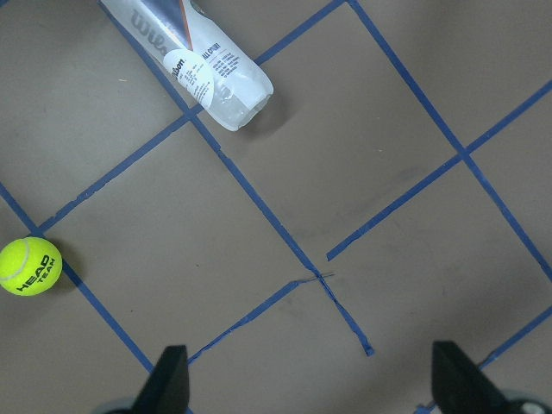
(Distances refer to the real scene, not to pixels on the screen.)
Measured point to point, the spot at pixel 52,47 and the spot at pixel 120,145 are 0.14 m apart.
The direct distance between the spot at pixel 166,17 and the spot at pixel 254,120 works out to 0.15 m.
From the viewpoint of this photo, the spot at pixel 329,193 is 0.50 m away.
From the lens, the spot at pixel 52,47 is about 0.47 m away.
